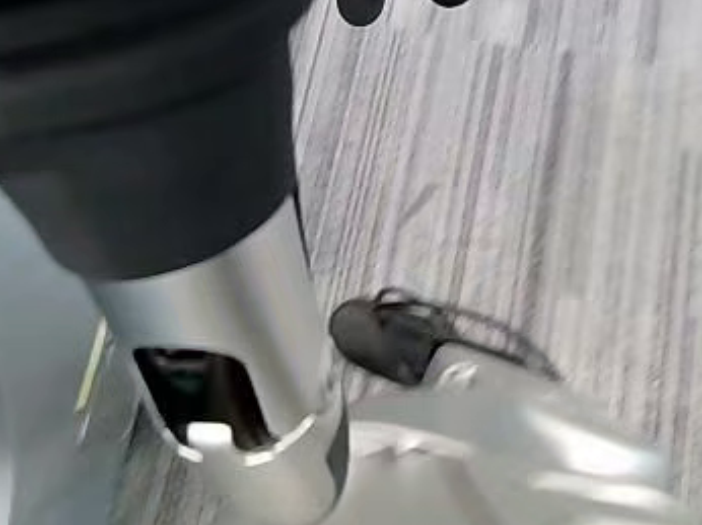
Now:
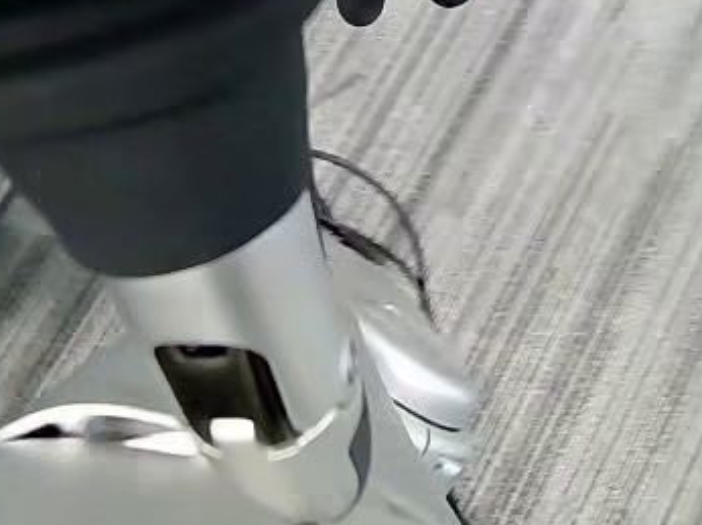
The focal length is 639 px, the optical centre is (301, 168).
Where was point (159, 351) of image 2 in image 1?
on the gripper
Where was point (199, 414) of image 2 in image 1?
on the gripper
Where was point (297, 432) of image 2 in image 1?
on the gripper
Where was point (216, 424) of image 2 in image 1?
on the gripper
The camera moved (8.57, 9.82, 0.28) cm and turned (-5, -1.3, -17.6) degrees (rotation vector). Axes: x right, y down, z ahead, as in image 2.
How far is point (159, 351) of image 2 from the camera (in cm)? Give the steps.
In image 1: it moves with the camera, so can't triangulate
Depth: about 8.8 cm
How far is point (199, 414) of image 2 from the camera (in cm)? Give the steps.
In image 1: it moves with the camera, so can't triangulate
Depth: about 9.3 cm
